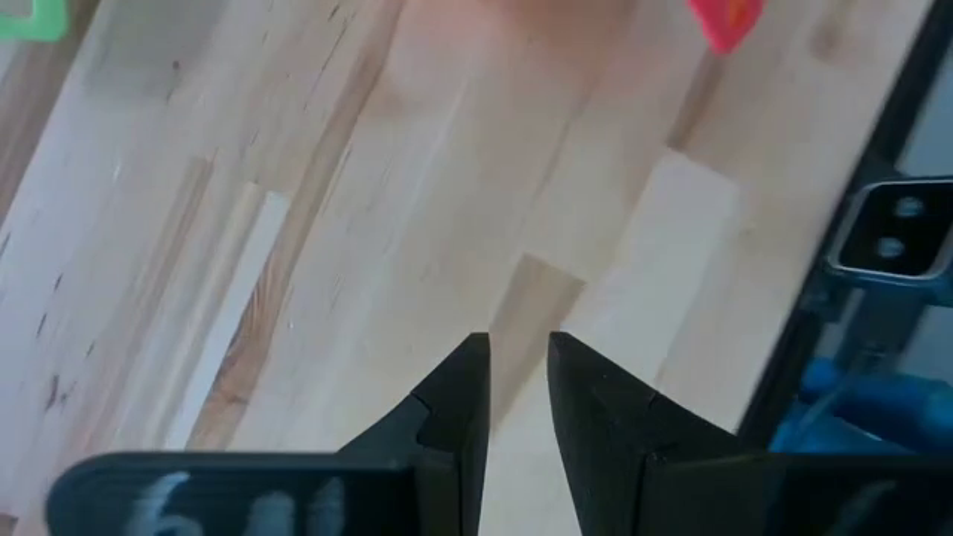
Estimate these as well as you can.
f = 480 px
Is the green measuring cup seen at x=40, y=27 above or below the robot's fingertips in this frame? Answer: The green measuring cup seen at x=40, y=27 appears above the robot's fingertips in the frame.
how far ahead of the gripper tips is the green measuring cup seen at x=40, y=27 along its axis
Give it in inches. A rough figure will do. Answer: Roughly 3 in ahead of the tips.
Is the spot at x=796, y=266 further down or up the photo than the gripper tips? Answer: The spot at x=796, y=266 is further up in the photo.
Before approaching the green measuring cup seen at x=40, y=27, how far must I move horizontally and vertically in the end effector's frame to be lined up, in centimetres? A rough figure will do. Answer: It's 15 cm to the left and 8 cm up.
